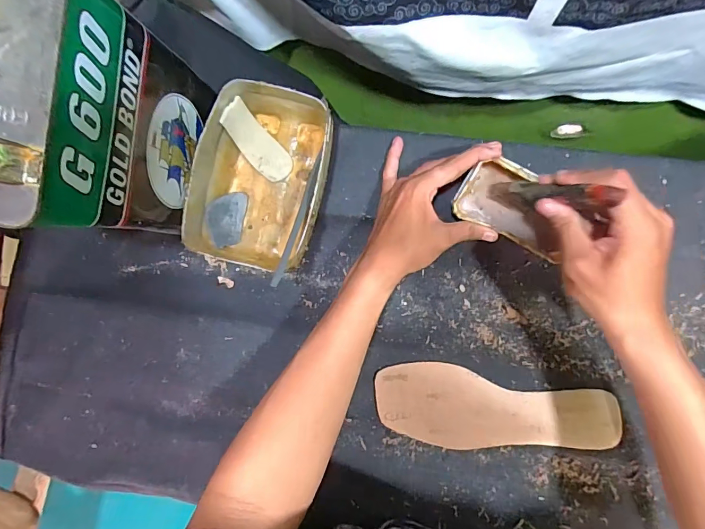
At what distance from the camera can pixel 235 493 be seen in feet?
1.024

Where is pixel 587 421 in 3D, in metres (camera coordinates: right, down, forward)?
(0.246, 0.165, 0.430)

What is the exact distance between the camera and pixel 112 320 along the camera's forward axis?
494mm

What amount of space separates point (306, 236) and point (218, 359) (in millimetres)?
182

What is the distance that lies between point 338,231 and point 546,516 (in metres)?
0.382

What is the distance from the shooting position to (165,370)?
18.84 inches

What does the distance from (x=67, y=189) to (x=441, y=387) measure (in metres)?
0.379

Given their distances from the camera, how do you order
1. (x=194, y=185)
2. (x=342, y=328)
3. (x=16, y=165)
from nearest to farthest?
(x=16, y=165) < (x=342, y=328) < (x=194, y=185)

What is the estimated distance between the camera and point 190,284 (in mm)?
507

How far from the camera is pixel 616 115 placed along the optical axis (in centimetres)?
81.4

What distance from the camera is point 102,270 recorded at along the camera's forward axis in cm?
51.2

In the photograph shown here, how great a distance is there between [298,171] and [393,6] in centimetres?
23.4

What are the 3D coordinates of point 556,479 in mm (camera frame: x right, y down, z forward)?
(218, 229, 437)

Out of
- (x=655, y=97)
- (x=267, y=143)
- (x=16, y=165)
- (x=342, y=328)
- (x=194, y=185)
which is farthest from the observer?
(x=655, y=97)

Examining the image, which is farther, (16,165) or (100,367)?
(100,367)

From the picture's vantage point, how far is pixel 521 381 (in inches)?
17.35

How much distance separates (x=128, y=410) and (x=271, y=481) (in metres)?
0.260

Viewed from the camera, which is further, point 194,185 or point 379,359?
point 379,359

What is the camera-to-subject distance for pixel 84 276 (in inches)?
19.88

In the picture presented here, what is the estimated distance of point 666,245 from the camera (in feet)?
0.967

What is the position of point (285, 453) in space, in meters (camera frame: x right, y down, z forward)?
(-0.054, 0.153, 0.332)

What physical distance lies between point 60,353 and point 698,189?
0.733 m

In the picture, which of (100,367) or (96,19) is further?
(100,367)
